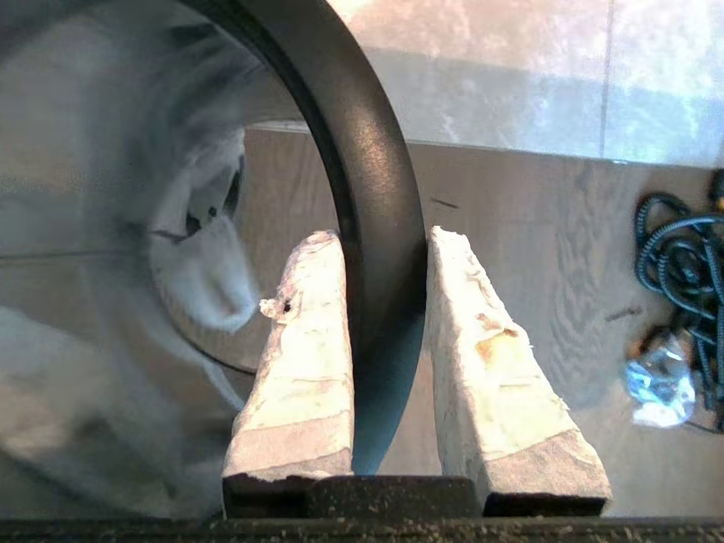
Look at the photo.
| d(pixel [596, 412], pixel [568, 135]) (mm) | 574 |
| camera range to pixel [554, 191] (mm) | 957 |
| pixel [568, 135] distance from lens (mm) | 948 |
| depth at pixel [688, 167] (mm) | 1060 |
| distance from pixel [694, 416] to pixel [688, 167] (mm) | 554 |
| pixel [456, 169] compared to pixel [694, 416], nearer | pixel [456, 169] |
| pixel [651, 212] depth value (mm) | 1028 |
